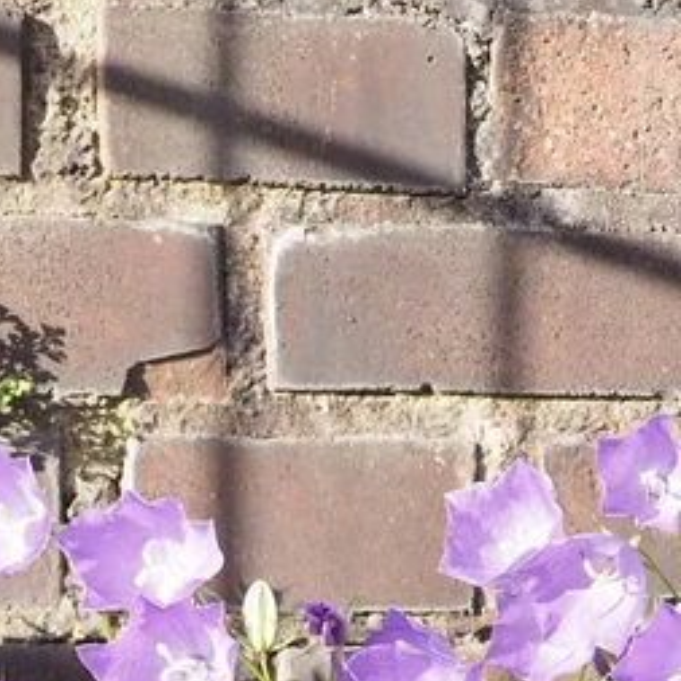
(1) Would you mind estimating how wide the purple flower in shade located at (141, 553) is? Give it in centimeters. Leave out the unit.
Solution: 4.4
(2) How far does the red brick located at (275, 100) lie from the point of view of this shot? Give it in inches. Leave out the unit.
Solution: 39.5
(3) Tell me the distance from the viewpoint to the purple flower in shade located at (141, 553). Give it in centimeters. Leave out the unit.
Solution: 91.8
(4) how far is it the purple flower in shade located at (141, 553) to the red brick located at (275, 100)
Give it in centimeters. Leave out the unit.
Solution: 17.6
